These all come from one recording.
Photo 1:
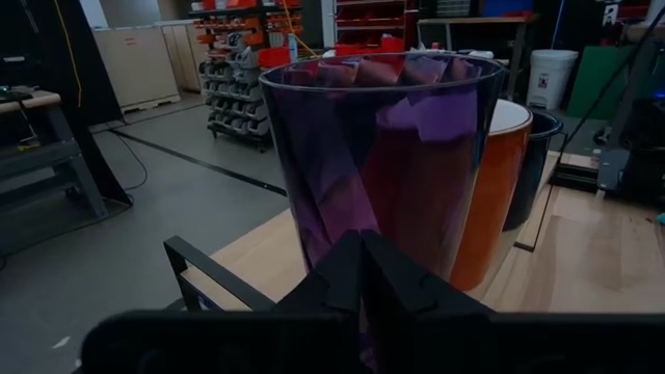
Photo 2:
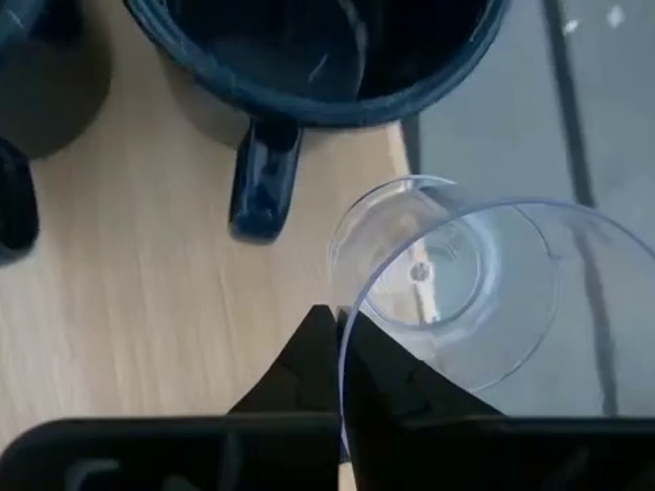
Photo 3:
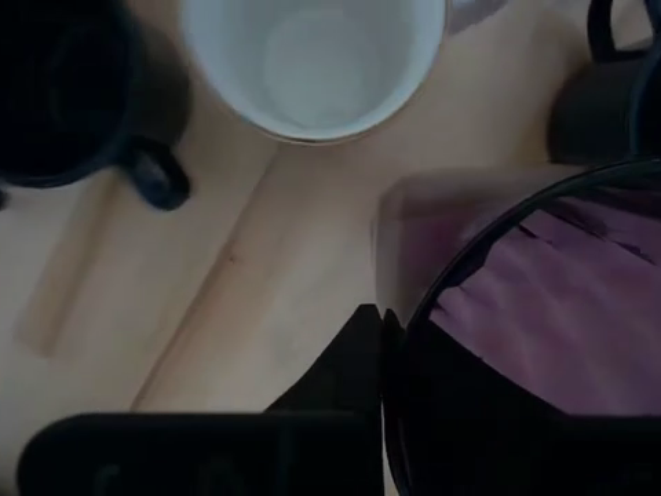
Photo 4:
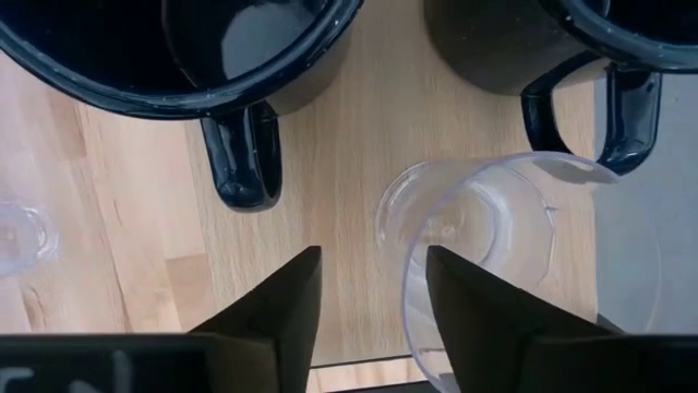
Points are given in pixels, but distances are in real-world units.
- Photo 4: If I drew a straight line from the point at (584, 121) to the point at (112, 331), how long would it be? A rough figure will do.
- The straight-line distance between the point at (584, 121) and the point at (112, 331) is 0.4 metres.
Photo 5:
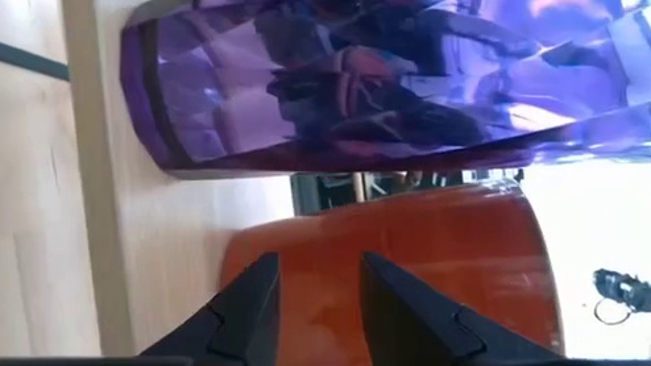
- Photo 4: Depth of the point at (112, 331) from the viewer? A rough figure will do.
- Measured from the camera, the point at (112, 331) is 0.3 metres away.
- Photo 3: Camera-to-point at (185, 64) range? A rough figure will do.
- The point at (185, 64) appears at a camera distance of 0.3 metres.
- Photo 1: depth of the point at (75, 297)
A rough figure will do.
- The depth at the point at (75, 297) is 1.5 metres.
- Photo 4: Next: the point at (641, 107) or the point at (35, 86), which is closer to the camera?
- Looking at the point at (641, 107) and the point at (35, 86), the camera sits closer to the point at (641, 107).
